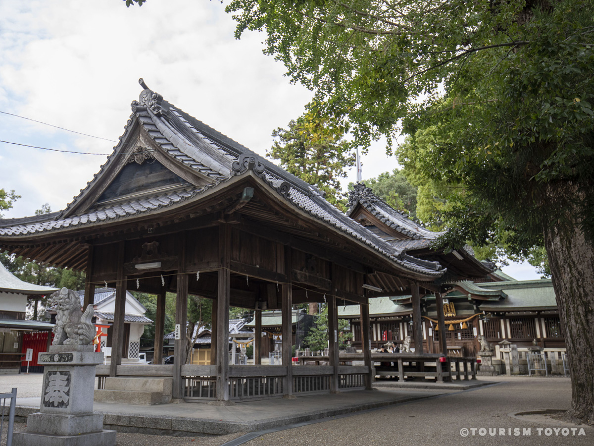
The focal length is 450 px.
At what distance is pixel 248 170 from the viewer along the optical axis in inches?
257

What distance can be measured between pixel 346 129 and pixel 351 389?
687 cm

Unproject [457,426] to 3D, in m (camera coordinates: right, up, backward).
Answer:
(2.41, -3.05, -6.78)

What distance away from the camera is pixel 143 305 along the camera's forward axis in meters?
44.6

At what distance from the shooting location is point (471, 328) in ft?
91.3

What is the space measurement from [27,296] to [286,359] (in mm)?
28215

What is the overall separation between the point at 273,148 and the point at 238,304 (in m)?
20.7

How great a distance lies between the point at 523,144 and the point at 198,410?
6.41 meters

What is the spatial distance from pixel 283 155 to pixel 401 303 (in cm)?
1309

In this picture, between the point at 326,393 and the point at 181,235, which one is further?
the point at 326,393

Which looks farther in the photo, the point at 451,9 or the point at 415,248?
the point at 415,248

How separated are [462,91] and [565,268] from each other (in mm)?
3944

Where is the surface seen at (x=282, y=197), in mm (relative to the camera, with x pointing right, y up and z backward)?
(-228, 405, -7305)

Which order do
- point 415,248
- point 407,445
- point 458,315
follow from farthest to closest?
1. point 458,315
2. point 415,248
3. point 407,445

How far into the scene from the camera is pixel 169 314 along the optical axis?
147ft

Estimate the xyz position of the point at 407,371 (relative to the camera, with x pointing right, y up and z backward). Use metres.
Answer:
(4.27, -5.72, -17.41)

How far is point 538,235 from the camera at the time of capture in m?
8.33

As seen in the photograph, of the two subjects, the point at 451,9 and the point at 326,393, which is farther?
the point at 326,393

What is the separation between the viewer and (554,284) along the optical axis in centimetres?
735

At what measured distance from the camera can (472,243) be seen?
11109 mm

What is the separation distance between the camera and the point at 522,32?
6.25 meters

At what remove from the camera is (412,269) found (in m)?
12.3

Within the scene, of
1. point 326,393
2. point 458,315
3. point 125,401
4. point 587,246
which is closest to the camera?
point 587,246
